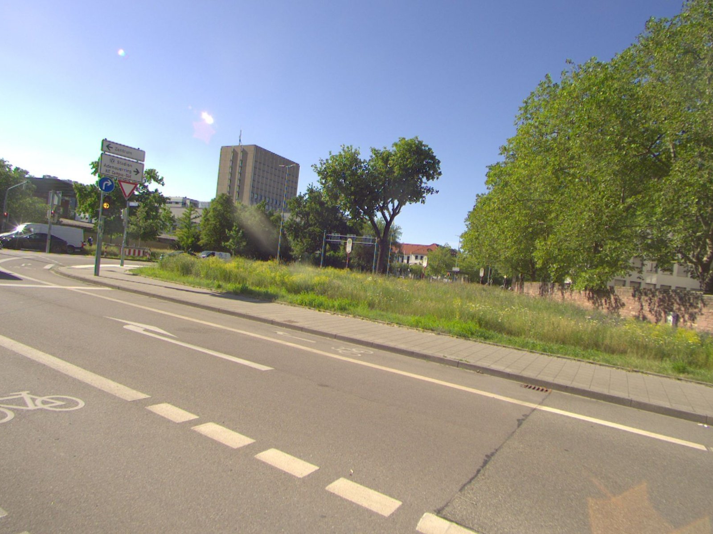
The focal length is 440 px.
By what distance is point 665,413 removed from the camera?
23.3 feet

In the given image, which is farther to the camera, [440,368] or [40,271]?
[40,271]

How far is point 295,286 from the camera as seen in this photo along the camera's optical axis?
17026mm

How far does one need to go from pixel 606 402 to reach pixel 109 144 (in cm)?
1840

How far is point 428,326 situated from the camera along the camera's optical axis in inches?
490

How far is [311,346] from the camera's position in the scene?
9084mm

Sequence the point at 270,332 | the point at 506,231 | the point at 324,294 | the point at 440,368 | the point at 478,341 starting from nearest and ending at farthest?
the point at 440,368
the point at 270,332
the point at 478,341
the point at 324,294
the point at 506,231

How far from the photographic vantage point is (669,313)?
25.0 m

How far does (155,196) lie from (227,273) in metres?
46.6

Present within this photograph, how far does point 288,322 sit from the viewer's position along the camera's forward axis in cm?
1148

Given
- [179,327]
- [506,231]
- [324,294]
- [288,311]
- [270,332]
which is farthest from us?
[506,231]

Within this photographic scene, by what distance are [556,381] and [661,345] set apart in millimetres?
5320

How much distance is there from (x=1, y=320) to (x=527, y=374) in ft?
31.3

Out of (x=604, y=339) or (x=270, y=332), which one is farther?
(x=604, y=339)

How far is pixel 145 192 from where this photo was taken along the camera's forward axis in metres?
61.9

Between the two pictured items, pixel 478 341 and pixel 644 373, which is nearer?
pixel 644 373

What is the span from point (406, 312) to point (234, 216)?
6695 centimetres

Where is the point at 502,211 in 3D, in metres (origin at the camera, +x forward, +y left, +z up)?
(37.78, -12.53, 4.56)

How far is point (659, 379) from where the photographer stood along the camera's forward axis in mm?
9269

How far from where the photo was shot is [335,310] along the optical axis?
559 inches

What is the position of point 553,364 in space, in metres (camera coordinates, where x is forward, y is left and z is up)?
(9.74, -4.37, -2.09)

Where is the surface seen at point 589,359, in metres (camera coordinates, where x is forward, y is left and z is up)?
(10.48, -5.57, -2.14)

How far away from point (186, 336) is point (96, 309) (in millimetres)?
3553
